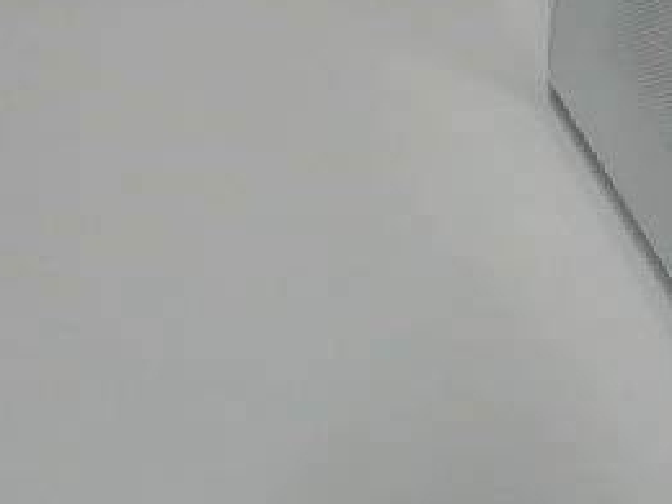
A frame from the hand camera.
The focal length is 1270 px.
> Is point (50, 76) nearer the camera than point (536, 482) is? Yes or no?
no
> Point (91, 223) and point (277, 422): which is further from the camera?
point (91, 223)
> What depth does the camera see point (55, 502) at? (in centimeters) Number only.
40.7
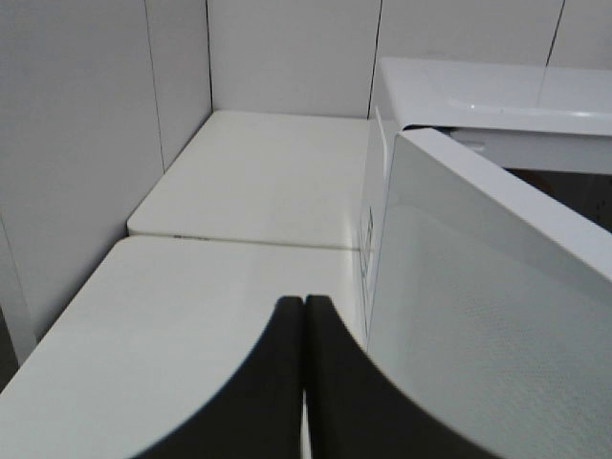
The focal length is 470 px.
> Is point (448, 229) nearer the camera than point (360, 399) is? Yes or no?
no
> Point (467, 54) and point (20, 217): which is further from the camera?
point (467, 54)
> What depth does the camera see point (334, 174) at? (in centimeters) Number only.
84.2
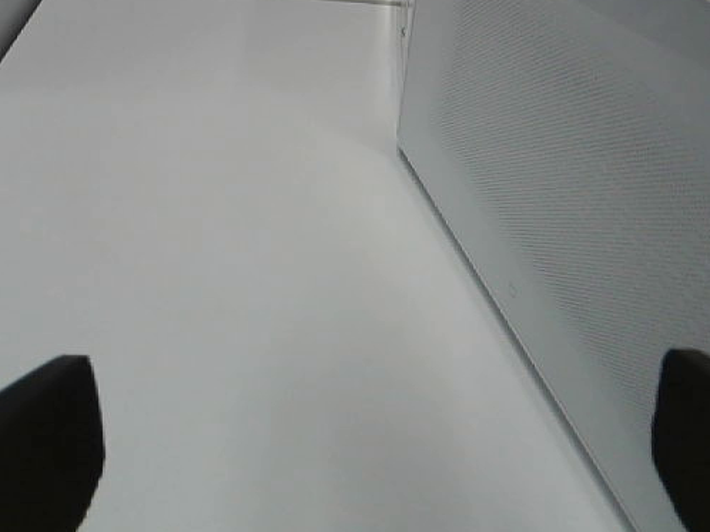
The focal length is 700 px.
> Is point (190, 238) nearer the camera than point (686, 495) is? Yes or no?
no
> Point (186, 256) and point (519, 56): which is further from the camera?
point (186, 256)
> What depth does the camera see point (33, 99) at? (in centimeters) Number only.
55.2
